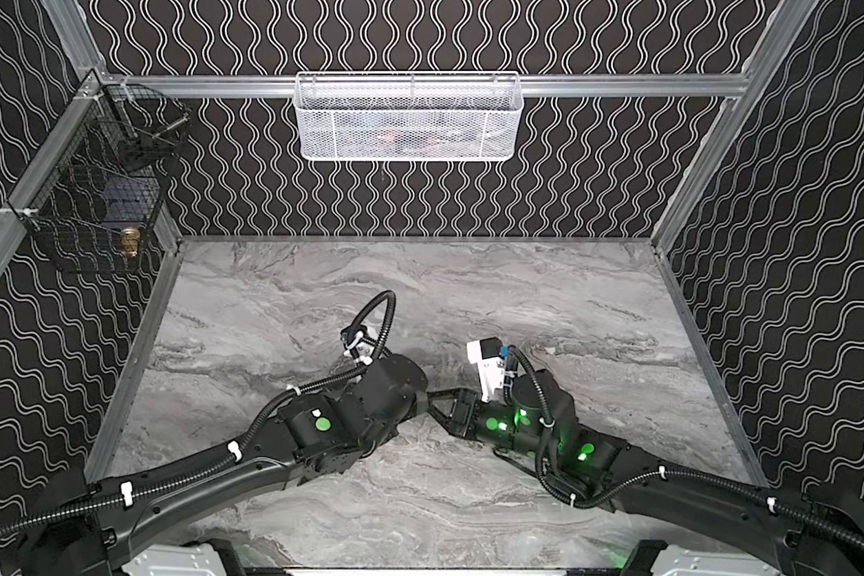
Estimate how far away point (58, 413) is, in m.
0.853
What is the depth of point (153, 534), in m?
0.514
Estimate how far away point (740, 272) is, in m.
0.970
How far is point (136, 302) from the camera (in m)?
1.116
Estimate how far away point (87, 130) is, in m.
0.857
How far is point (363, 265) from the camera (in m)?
1.181
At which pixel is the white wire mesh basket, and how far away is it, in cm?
(451, 122), 96.2 cm
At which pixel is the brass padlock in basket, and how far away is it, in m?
(130, 235), 0.821 m
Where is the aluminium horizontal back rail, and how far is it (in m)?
(111, 86), 0.927 m
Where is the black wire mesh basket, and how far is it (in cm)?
(96, 206), 94.8 cm
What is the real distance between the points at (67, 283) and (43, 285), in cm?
6.1
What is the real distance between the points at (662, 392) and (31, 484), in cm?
109.2
